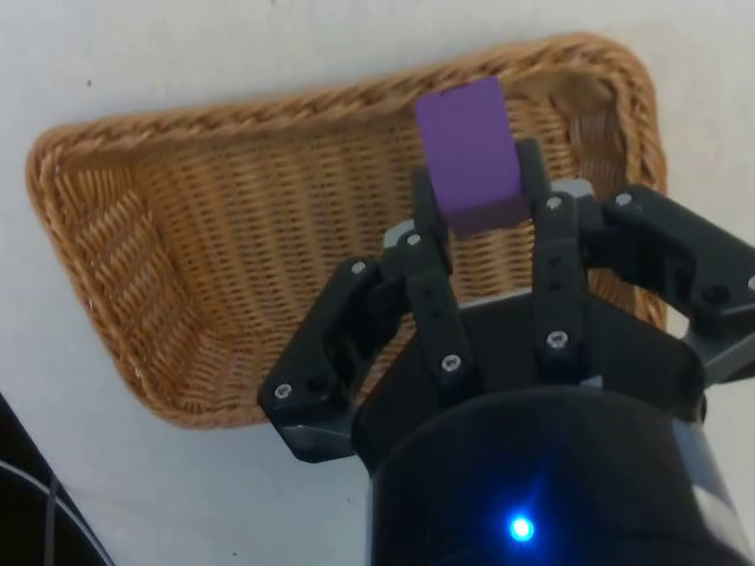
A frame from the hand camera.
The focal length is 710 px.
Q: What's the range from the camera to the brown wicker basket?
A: 42.3 centimeters
